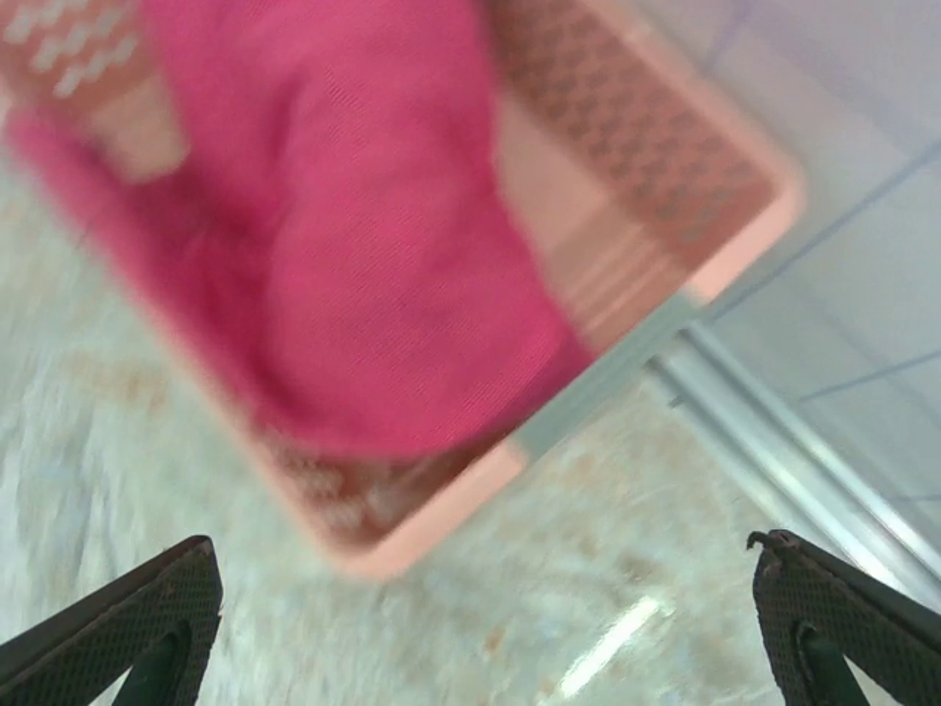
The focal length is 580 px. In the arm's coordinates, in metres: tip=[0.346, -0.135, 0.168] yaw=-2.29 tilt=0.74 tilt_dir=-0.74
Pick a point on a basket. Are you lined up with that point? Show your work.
Basket: at (443, 519)
Going straight down, the gripper lands at: (479, 541)
Gap right in the picture ≈ -0.011 m
Gap up in the picture ≈ 0.009 m
Picture right, in the arm's axes = (cos(yaw), sin(yaw)) = (cos(-2.29), sin(-2.29)) = (-0.659, -0.752)
Picture up, in the arm's axes = (-sin(yaw), cos(yaw)) = (0.752, -0.659)
Move = gap right × picture right + gap up × picture up = -0.011 × (-0.659, -0.752) + 0.009 × (0.752, -0.659) = (0.014, 0.002) m
Goal = tip + move = (0.346, -0.135) + (0.014, 0.002) = (0.360, -0.133) m
Distance to move = √(0.014² + 0.002²) = 0.014 m
Lined up (within 0.02 m)? 0.014 < 0.02, so yes
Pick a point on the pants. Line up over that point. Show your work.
Pants: at (368, 249)
Going straight down, the gripper lands at: (479, 541)
Gap right in the picture ≈ -0.035 m
Gap up in the picture ≈ 0.090 m
Picture right, in the arm's axes = (cos(yaw), sin(yaw)) = (cos(-2.29), sin(-2.29)) = (-0.659, -0.752)
Picture up, in the arm's axes = (-sin(yaw), cos(yaw)) = (0.752, -0.659)
Move = gap right × picture right + gap up × picture up = -0.035 × (-0.659, -0.752) + 0.090 × (0.752, -0.659) = (0.091, -0.033) m
Goal = tip + move = (0.346, -0.135) + (0.091, -0.033) = (0.437, -0.168) m
Distance to move = √(0.091² + (-0.033)²) = 0.097 m
Already lined up (within 0.02 m)? 0.097 ≥ 0.02, so no
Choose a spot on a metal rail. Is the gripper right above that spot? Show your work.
Metal rail: at (763, 428)
Going straight down, the gripper lands at: (479, 541)
Gap right in the picture ≈ 0.135 m
Gap up in the picture ≈ 0.049 m
Picture right, in the arm's axes = (cos(yaw), sin(yaw)) = (cos(-2.29), sin(-2.29)) = (-0.659, -0.752)
Picture up, in the arm's axes = (-sin(yaw), cos(yaw)) = (0.752, -0.659)
Move = gap right × picture right + gap up × picture up = 0.135 × (-0.659, -0.752) + 0.049 × (0.752, -0.659) = (-0.052, -0.134) m
Goal = tip + move = (0.346, -0.135) + (-0.052, -0.134) = (0.294, -0.269) m
Distance to move = √((-0.052)² + (-0.134)²) = 0.144 m
Lined up (within 0.02 m)? 0.144 ≥ 0.02, so no
